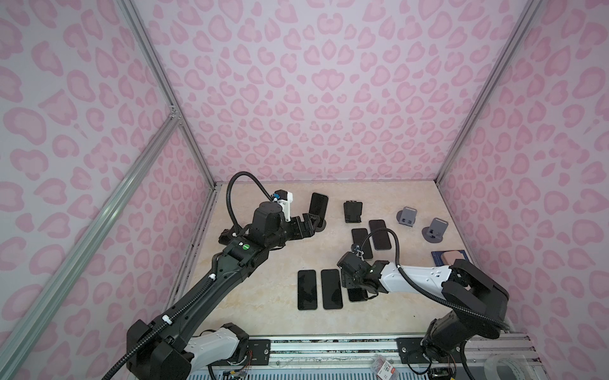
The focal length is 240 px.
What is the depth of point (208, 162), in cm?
115.9
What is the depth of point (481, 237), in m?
0.995
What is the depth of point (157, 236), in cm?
85.5
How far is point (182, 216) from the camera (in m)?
1.010
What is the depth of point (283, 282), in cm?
89.8
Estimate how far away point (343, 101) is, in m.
0.947
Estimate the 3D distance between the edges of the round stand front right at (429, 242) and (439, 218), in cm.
11.0
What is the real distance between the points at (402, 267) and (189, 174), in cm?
95.5
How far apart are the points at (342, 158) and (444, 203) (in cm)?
55.4
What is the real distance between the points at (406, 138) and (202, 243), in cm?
101.3
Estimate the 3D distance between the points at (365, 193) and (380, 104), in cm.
42.1
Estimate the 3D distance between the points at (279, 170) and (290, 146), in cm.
16.3
